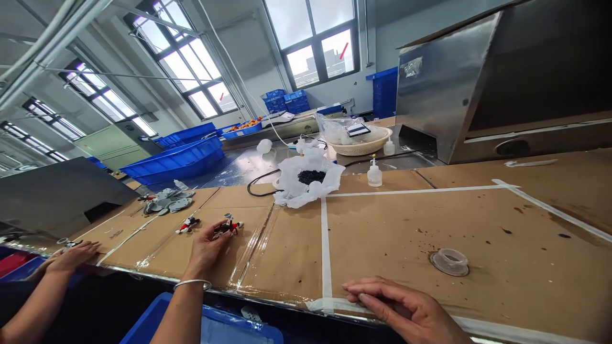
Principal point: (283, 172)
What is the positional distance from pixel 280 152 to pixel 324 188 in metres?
0.702

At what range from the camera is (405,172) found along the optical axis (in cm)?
46.2

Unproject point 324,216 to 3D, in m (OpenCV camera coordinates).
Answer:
(0.108, 0.153, 0.389)

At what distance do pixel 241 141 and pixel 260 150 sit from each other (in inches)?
24.98

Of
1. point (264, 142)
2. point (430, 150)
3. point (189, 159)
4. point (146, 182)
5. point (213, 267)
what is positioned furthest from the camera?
point (146, 182)

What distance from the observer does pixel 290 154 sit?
1023 millimetres

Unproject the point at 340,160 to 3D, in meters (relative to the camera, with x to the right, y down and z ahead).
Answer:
(0.253, -0.070, 0.658)

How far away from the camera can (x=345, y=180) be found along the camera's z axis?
0.495 metres

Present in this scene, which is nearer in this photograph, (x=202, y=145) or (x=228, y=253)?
(x=228, y=253)

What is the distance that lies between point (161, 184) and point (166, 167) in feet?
1.057

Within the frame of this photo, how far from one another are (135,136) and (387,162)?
7.408ft

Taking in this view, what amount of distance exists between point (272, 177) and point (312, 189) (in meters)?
0.315

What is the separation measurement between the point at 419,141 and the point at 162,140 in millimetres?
2221

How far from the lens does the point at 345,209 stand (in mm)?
390

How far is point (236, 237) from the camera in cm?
40.5

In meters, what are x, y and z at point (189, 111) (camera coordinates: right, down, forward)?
(-2.104, -1.795, 3.356)

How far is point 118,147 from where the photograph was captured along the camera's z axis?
1684mm

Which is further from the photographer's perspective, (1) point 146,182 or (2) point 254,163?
(1) point 146,182

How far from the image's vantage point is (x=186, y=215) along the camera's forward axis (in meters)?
0.586

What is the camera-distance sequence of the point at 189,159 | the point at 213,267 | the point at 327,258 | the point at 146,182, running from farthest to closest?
the point at 146,182 > the point at 189,159 > the point at 213,267 > the point at 327,258

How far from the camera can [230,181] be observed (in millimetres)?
762

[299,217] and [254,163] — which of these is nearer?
[299,217]

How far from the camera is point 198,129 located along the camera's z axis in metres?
1.818
